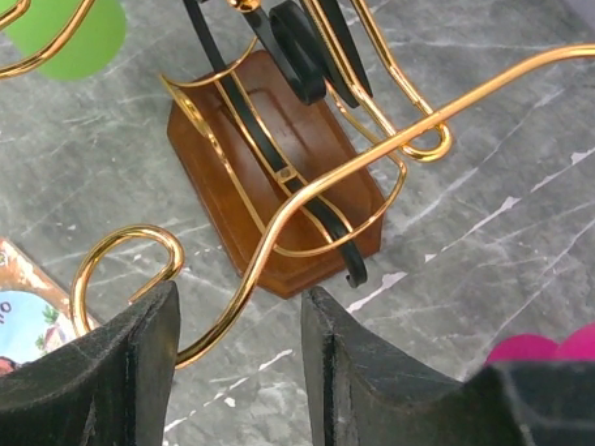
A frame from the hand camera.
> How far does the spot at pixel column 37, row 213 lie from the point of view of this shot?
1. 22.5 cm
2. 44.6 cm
2.
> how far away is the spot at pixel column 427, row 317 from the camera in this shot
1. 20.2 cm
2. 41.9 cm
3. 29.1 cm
2.
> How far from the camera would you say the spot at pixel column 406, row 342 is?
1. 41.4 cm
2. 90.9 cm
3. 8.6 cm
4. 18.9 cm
1.
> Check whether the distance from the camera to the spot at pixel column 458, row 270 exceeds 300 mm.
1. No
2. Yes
2.
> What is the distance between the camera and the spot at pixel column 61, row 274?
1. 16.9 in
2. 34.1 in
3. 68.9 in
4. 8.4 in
1.
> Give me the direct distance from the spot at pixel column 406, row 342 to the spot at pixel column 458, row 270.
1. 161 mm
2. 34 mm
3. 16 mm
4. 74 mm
4.
